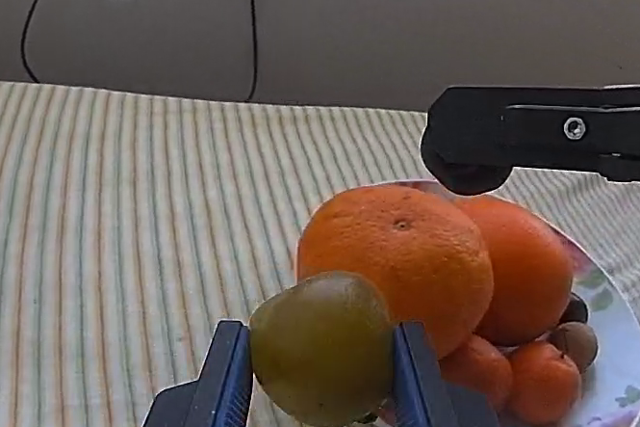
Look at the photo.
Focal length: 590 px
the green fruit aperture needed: 31 mm.
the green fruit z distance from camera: 118 mm.
